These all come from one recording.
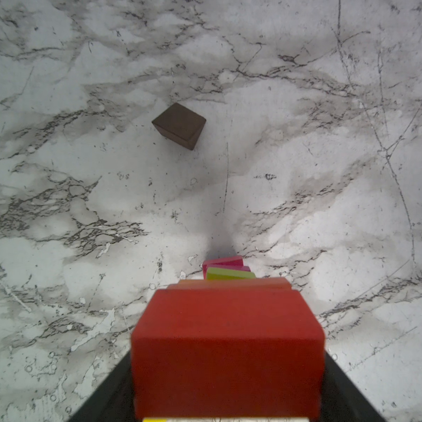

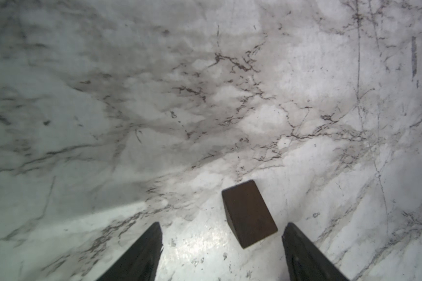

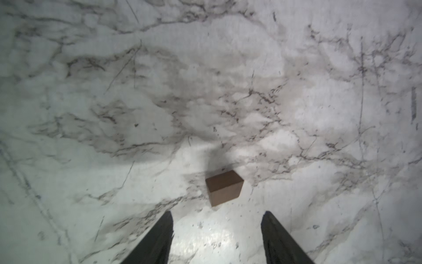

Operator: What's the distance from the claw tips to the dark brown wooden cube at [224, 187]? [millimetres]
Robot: approx. 33 mm
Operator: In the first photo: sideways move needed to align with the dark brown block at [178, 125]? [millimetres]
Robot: left: 33 mm
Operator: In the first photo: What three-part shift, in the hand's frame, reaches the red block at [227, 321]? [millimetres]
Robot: right: 1 mm, up: 24 mm, back: 7 mm
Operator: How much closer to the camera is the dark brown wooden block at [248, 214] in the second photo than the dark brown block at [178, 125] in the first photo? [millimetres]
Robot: 58 mm
